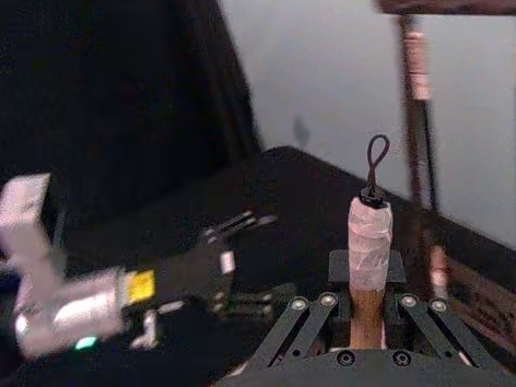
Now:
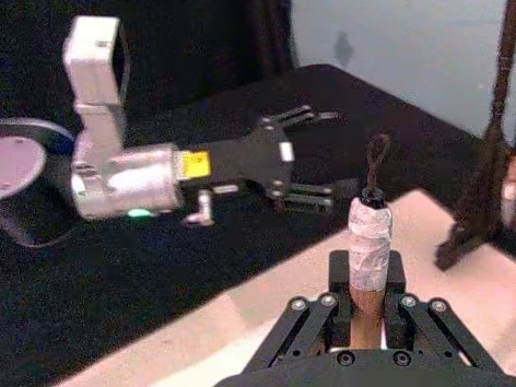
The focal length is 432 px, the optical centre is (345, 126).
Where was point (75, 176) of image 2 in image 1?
[20, 317]
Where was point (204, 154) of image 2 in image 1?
[149, 274]
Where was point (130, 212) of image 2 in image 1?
[76, 343]
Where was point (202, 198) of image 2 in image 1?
[148, 319]
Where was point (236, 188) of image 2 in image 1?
[180, 305]
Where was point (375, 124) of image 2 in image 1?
[333, 206]
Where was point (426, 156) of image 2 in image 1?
hidden
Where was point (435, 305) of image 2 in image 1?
on the gripper
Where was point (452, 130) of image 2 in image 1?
[405, 205]
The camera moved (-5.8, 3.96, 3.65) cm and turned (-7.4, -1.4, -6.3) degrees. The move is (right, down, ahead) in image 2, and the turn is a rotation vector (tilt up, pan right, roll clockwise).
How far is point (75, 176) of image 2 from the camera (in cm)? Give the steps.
Same point in image 1: (20, 317)
Lens distortion: small
Corrected for the turn = (20, 317) rotated by (7.4, 1.4, 6.3) degrees = (34, 218)
Shift in y = 218 - 176 = 42 px
Pixels from centre = 218 - 126 = 92 px
Depth = (focal length * move down - pixels from centre * move ahead) / shift = (432 * 3.96 - 92 * 3.65) / 42 = (1710.72 - 335.8) / 42 = 1374.92 / 42 = 32.7 cm
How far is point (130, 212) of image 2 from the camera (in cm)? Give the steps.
Same point in image 1: (76, 343)
Lens distortion: small
Corrected for the turn = (76, 343) rotated by (7.4, 1.4, 6.3) degrees = (85, 247)
Shift in x = 85 - 130 = -45 px
Pixels from centre = 85 - 345 = -260 px
Depth = (focal length * move right - pixels from centre * move ahead) / shift = (432 * (-5.8) - (-260) * 3.65) / (-45) = (-2505.6 - (-949)) / (-45) = -1556.6 / (-45) = 34.6 cm
